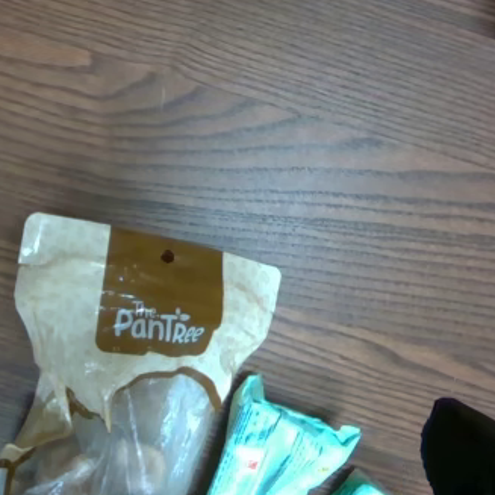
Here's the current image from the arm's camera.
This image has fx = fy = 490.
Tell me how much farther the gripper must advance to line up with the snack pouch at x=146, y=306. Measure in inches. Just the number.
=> 5.6
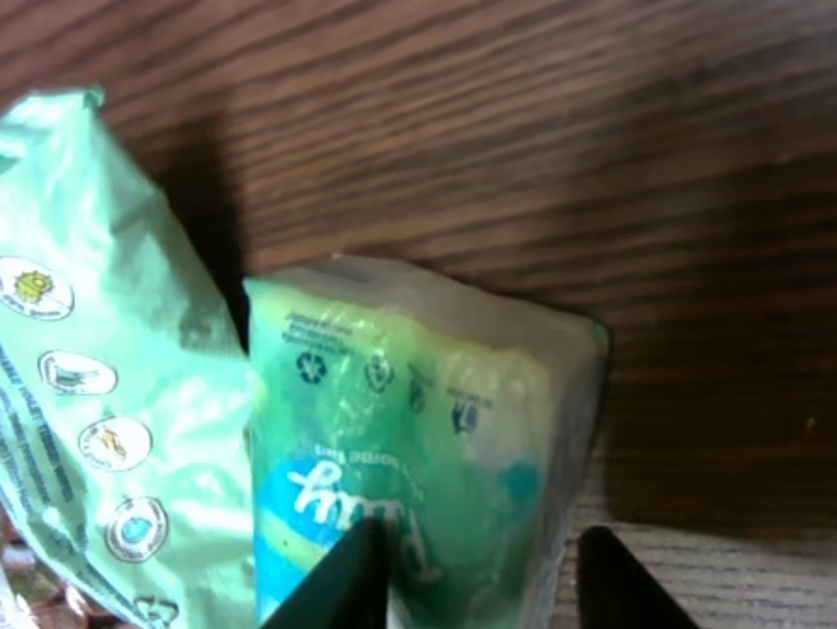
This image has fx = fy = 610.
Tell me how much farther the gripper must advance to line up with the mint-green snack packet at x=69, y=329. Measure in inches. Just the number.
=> 0.8
